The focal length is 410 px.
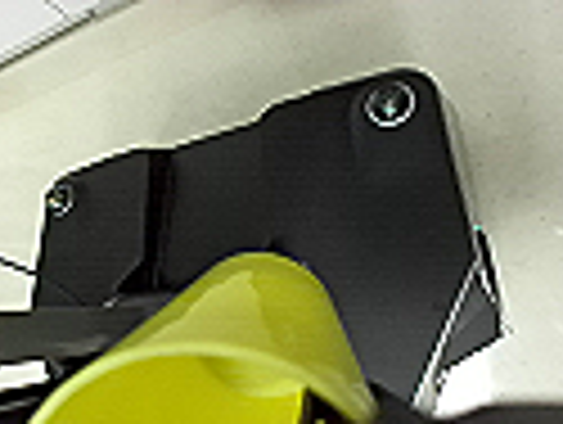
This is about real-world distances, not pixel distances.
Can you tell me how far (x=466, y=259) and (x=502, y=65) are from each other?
1.560 ft

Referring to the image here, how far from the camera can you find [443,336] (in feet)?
1.28

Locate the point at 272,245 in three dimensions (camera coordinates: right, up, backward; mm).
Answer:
(-11, -41, -492)

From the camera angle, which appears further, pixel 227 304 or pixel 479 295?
pixel 479 295

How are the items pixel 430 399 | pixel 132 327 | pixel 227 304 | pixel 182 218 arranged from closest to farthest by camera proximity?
pixel 227 304 → pixel 132 327 → pixel 430 399 → pixel 182 218

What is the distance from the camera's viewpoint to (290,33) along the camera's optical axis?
35.15 inches

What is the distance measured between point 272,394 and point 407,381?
0.29 metres

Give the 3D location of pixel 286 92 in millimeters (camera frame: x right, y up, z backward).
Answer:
(10, 256, -870)

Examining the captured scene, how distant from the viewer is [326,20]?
86.4cm

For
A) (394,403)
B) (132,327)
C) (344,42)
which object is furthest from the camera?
(344,42)

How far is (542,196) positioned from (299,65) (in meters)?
0.52

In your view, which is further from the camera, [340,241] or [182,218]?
[182,218]

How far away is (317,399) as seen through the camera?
9.0 cm

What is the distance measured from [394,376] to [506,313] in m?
0.34

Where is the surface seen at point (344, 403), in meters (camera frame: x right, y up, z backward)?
(0.013, -0.041, -0.087)

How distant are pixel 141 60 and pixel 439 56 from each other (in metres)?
0.73

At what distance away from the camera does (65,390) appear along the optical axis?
0.10 m

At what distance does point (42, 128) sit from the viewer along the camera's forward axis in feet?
3.86

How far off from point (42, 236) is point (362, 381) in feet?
2.33

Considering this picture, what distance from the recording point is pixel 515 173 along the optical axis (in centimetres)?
66.9

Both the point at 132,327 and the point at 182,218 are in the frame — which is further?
the point at 182,218

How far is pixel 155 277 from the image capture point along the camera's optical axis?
22.62 inches

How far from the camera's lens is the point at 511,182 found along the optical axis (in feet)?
2.19
